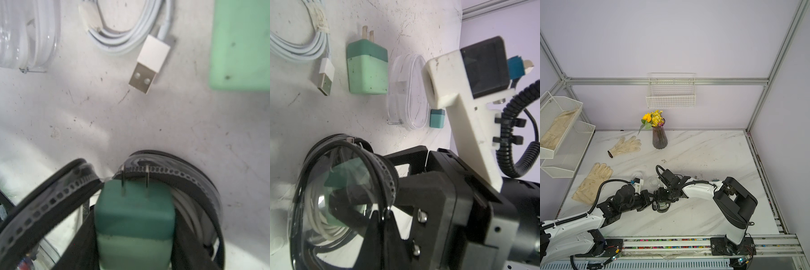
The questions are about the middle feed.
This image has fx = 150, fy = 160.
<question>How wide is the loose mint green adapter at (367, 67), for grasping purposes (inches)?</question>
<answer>1.7 inches.</answer>
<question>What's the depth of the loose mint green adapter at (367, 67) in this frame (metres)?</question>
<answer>0.143 metres.</answer>
